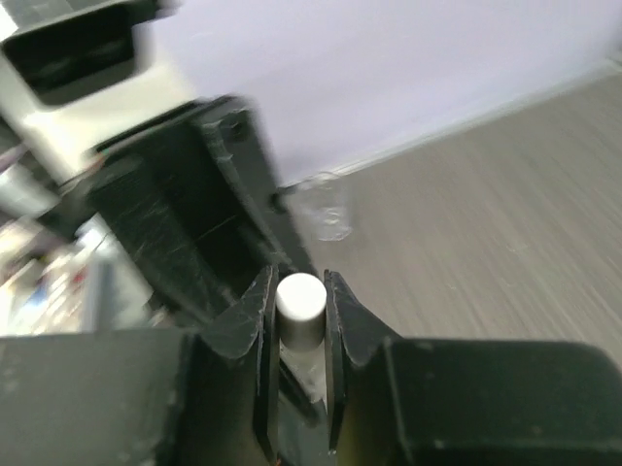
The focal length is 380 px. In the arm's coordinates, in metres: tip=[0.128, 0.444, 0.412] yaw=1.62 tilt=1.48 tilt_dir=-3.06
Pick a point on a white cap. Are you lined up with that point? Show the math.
White cap: at (301, 291)
Spot straight below the gripper: (389, 423)
Error right in the image ≈ 0.008 m (measured in the arm's xy plane; from this camera angle, the point appears left of the landing spot)
Error up in the image ≈ -0.021 m (measured in the arm's xy plane; from this camera angle, the point appears above the landing spot)
Image right, in the arm's axes = (cos(yaw), sin(yaw)) = (cos(1.62), sin(1.62)) = (-0.049, 0.999)
Image up, in the arm's axes = (-sin(yaw), cos(yaw)) = (-0.999, -0.049)
Move = error right × image right + error up × image up = 0.008 × (-0.049, 0.999) + (-0.021) × (-0.999, -0.049) = (0.021, 0.009) m
New position = tip + move = (0.128, 0.444) + (0.021, 0.009) = (0.149, 0.453) m
Length of the move = √(0.021² + 0.009²) = 0.023 m
Lined up (within 0.02 m)? 0.023 ≥ 0.02, so no
